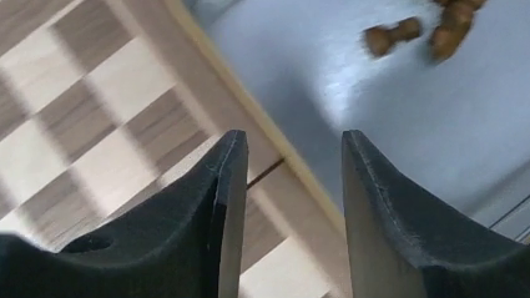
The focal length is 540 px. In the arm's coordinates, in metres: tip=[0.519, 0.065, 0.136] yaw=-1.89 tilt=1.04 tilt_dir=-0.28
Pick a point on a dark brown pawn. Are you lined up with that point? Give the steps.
Dark brown pawn: at (383, 36)
Where the gripper would land if lowered vertically: (312, 150)
Error right in the picture ≈ 0.035 m
Error up in the picture ≈ 0.055 m
Picture right, in the arm's axes = (cos(yaw), sin(yaw)) = (cos(-1.89), sin(-1.89)) = (-0.314, -0.949)
Picture up, in the arm's axes = (-sin(yaw), cos(yaw)) = (0.949, -0.314)
Move = error right · picture right + error up · picture up = 0.035 · (-0.314, -0.949) + 0.055 · (0.949, -0.314) = (0.041, -0.050) m
New position = tip + move = (0.519, 0.065) + (0.041, -0.050) = (0.560, 0.015) m
Distance to move = √(0.041² + (-0.050)²) = 0.065 m
Lined up (within 0.02 m)? 0.065 ≥ 0.02, so no
